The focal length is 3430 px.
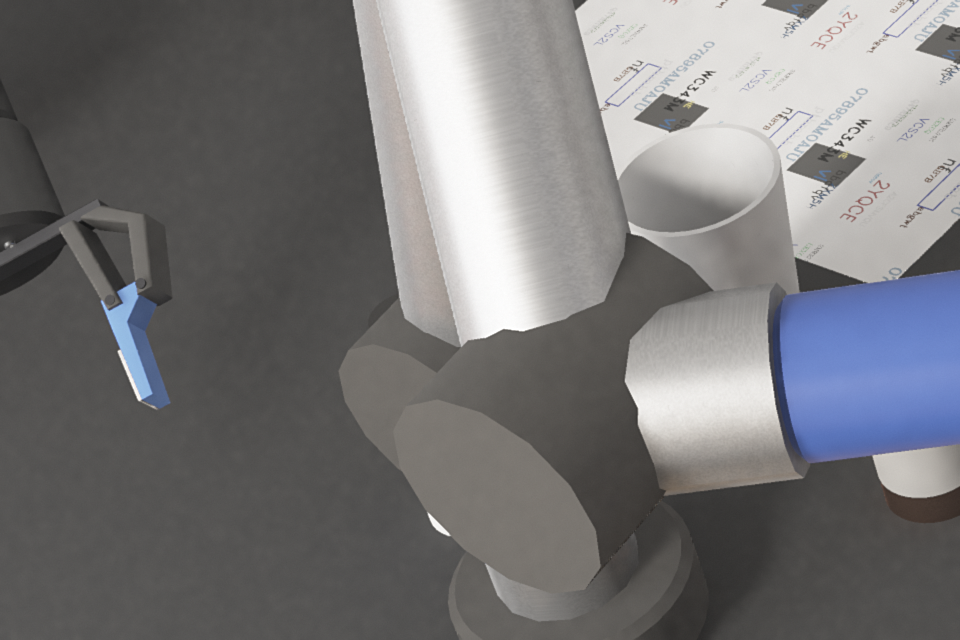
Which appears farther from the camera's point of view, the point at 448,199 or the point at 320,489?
the point at 320,489

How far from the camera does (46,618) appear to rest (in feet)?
5.077

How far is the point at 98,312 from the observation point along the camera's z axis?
1716mm

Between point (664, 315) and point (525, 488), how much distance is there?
70mm

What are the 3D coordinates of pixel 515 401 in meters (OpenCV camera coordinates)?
(0.011, 0.025, 1.048)

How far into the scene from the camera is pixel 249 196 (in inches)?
69.13

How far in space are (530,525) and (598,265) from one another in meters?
0.084

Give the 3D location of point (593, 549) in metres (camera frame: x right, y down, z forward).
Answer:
(0.035, 0.071, 1.057)

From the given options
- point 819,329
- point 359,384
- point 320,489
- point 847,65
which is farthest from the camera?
point 847,65

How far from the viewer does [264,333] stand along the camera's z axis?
166.4 cm

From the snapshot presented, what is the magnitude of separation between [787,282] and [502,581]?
20.5cm

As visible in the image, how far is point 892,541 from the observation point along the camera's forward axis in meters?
1.430

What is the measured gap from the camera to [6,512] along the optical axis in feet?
5.296

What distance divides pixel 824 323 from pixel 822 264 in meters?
0.533

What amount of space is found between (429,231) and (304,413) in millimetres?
362

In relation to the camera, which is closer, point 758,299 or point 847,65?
point 758,299

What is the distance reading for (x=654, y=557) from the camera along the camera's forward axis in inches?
55.59

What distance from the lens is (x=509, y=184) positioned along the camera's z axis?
107.4 centimetres

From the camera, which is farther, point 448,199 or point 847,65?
point 847,65

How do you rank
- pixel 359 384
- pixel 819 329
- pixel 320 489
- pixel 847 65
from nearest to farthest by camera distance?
pixel 819 329 < pixel 359 384 < pixel 320 489 < pixel 847 65

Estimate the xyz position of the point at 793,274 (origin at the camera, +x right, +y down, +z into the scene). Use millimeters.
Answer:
(138, -20, 1510)

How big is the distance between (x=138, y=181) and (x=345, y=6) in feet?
0.529

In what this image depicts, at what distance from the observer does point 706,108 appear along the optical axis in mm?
1701
